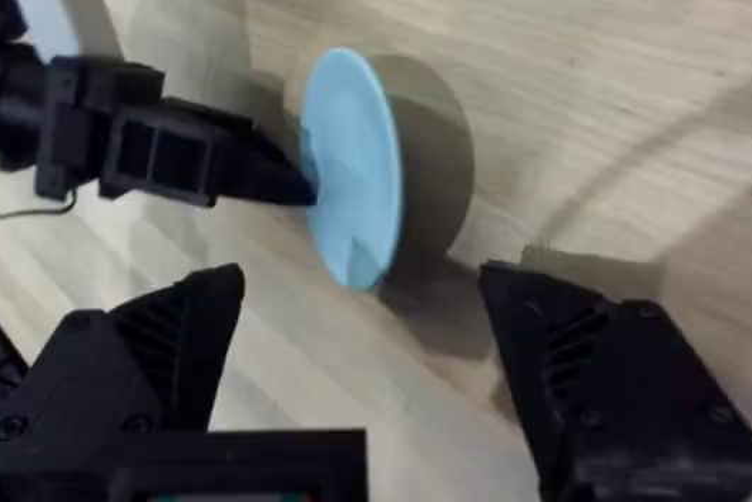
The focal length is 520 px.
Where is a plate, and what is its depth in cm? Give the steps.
Pixel: (352, 161)
Opposite edges: (343, 49), (361, 289)
Size in pixels = sqrt((361 - 343)**2 + (289 - 49)**2) = 241 px
Physical size ~ 11.1 cm
Depth = focal length * physical size / size in pixels = 520 * 11.1 / 241 = 24.0 cm
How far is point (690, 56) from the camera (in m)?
0.187
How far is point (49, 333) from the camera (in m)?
0.546
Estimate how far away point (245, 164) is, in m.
0.260
